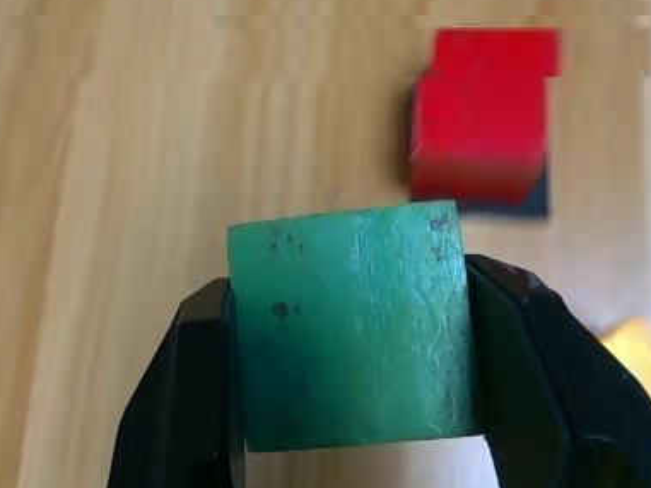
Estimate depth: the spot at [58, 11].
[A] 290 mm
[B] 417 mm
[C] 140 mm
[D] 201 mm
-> A
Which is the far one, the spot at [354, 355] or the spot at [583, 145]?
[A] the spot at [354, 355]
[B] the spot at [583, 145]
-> B
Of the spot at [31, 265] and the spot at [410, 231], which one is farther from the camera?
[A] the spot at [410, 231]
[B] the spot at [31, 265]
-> B
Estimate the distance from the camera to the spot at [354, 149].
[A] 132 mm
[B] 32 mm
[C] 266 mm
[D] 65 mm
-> C
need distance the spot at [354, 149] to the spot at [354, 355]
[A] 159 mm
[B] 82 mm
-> A
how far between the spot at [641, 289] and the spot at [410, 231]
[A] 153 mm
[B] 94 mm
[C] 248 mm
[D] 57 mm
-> A
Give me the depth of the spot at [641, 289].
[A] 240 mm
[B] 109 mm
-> A
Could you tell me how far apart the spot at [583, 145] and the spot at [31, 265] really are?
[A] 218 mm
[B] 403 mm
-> A
